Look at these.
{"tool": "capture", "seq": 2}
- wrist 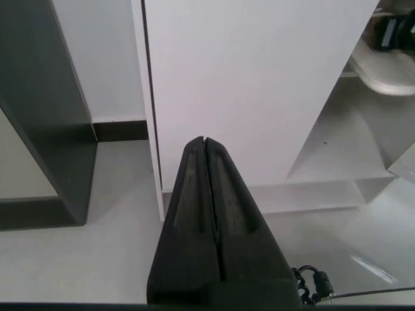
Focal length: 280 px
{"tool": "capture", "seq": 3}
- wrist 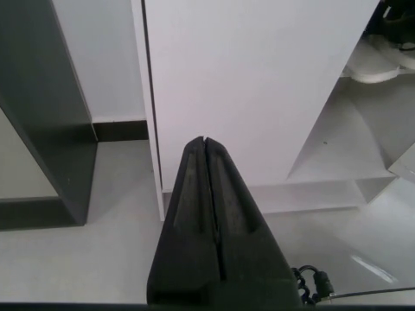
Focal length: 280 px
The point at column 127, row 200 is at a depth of 0.696 metres.
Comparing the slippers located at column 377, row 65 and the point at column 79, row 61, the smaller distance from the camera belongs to the slippers located at column 377, row 65.
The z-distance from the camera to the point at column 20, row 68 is 0.385 metres.
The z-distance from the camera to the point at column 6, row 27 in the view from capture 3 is 0.355 metres.
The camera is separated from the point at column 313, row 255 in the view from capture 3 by 0.651 metres.
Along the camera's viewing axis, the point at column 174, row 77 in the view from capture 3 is 0.351 metres out.
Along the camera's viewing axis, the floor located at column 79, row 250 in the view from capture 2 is 0.604 metres out.
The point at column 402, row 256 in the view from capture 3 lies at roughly 0.668 metres from the camera.
